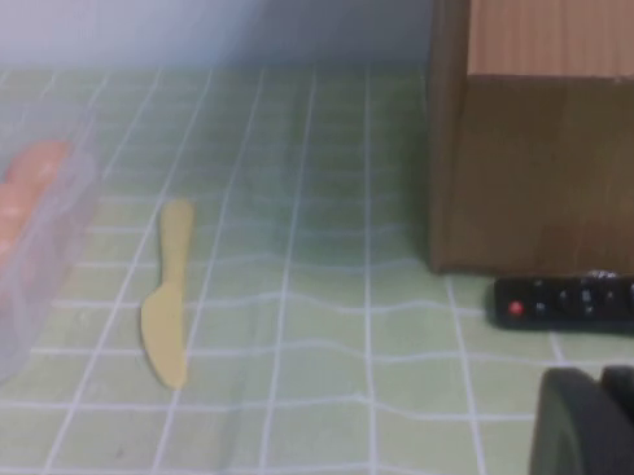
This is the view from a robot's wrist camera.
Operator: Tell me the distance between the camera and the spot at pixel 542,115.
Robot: Roughly 37.4cm from the viewpoint.
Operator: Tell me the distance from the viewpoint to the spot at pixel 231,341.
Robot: Estimated at 39.9cm.
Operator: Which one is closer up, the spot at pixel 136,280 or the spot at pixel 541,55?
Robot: The nearer one is the spot at pixel 541,55.
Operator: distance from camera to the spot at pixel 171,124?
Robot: Approximately 62.5cm.
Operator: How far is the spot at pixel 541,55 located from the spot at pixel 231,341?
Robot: roughly 20.1cm
